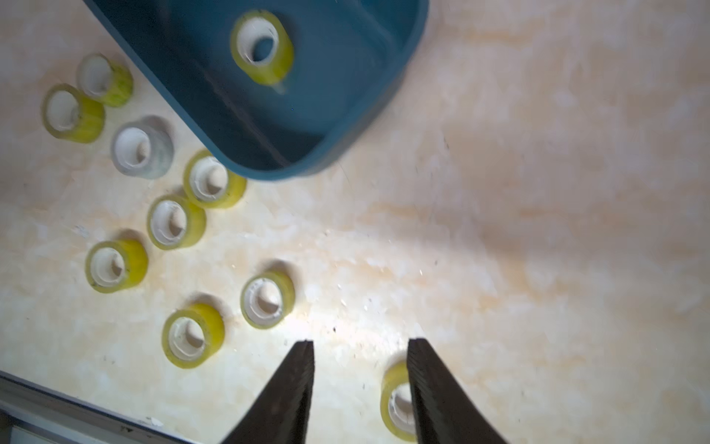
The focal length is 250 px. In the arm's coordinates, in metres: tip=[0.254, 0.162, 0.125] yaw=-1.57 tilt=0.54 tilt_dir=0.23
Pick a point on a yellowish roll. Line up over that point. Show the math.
Yellowish roll: at (213, 185)
Going straight down, the gripper lands at: (375, 293)
Offset right in the picture ~ -0.154 m
Offset up in the picture ~ 0.089 m
Picture right, in the arm's axes = (cos(yaw), sin(yaw)) = (cos(-1.57), sin(-1.57)) = (0.001, -1.000)
Picture up, in the arm's axes = (-sin(yaw), cos(yaw)) = (1.000, 0.001)
Move = offset right * picture right + offset up * picture up = -0.154 * (0.001, -1.000) + 0.089 * (1.000, 0.001) = (0.089, 0.154) m
Target = tip + move = (0.254, 0.162) + (0.089, 0.154) = (0.343, 0.316) m
Distance to move = sqrt(0.089**2 + 0.154**2) = 0.178 m
Lined up before the move (within 0.02 m)? 0.178 >= 0.02, so no
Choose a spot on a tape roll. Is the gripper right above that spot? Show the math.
Tape roll: at (117, 259)
Going straight down, the gripper lands at: (375, 293)
Offset right in the picture ~ -0.256 m
Offset up in the picture ~ 0.021 m
Picture right, in the arm's axes = (cos(yaw), sin(yaw)) = (cos(-1.57), sin(-1.57)) = (0.001, -1.000)
Picture up, in the arm's axes = (-sin(yaw), cos(yaw)) = (1.000, 0.001)
Move = offset right * picture right + offset up * picture up = -0.256 * (0.001, -1.000) + 0.021 * (1.000, 0.001) = (0.021, 0.256) m
Target = tip + move = (0.254, 0.162) + (0.021, 0.256) = (0.275, 0.418) m
Distance to move = sqrt(0.021**2 + 0.256**2) = 0.257 m
Lined up (within 0.02 m)? 0.257 >= 0.02, so no
